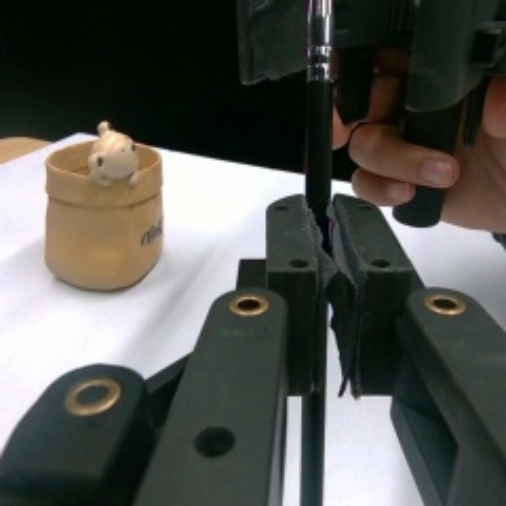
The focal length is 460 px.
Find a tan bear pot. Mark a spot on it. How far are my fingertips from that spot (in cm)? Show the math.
Where the fingertips would meet: at (327, 261), depth ~ 11.2 cm
Tan bear pot: at (102, 218), depth ~ 28.1 cm
Ahead = object depth - fingertip depth = 28.1 - 11.2 = 16.9 cm
Right of the fingertips ~ -12.3 cm
Down from the fingertips ~ -2.4 cm
Straight-line distance = sqrt(ahead**2 + right**2 + down**2) = sqrt(16.9**2 + (-12.3)**2 + (-2.4)**2) = 21.0 cm
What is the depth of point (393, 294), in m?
0.078
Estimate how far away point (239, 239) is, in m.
0.390
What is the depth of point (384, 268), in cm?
7.7
